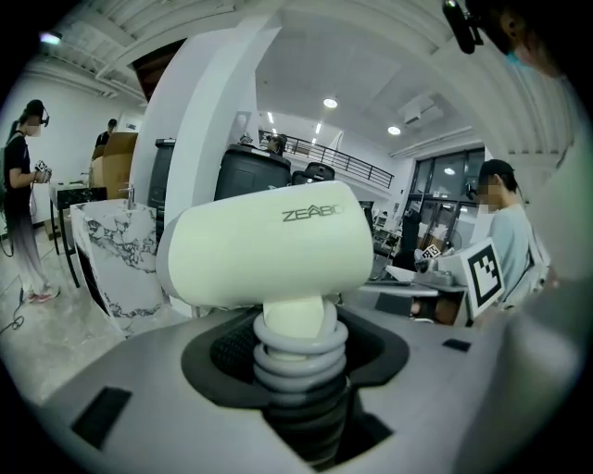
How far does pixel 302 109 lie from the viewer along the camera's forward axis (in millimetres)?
4406

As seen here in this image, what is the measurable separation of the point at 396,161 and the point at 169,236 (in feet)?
25.85

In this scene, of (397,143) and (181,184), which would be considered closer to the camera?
(181,184)

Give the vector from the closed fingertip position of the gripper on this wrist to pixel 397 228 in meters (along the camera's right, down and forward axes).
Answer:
(2.249, -0.239, 2.636)

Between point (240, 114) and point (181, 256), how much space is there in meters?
2.77

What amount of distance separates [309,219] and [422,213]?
6.49 m

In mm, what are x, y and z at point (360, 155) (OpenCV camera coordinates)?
(2828, -3585, 5320)

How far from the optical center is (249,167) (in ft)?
3.06

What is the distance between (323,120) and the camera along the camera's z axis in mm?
4745

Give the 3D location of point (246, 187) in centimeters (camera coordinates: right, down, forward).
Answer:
(-37.2, -36.2, 96.8)

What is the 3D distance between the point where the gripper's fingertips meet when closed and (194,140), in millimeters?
948

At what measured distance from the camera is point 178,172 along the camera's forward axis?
62.3 cm

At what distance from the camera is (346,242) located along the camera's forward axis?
0.08m

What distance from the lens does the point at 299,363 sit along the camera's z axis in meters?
0.07

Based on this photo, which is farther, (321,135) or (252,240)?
(321,135)

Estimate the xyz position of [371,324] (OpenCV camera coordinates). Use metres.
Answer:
(0.044, 0.052, 0.068)

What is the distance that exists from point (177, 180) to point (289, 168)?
0.79 metres

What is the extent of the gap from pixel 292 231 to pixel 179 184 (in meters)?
0.93

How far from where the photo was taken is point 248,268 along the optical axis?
7.8 cm

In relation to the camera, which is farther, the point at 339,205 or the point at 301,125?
the point at 301,125

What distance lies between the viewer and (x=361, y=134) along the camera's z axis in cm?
481.8

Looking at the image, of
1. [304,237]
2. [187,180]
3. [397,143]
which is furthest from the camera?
[397,143]

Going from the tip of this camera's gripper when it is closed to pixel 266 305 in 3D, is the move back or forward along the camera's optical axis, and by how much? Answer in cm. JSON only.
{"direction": "back", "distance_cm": 2.4}

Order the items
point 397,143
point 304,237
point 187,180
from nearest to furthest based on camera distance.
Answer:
point 304,237, point 187,180, point 397,143

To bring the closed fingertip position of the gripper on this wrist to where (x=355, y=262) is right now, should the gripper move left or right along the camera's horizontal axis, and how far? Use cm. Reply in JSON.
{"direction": "right", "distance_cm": 2.7}

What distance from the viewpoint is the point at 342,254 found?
0.08 metres

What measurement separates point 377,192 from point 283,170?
6301mm
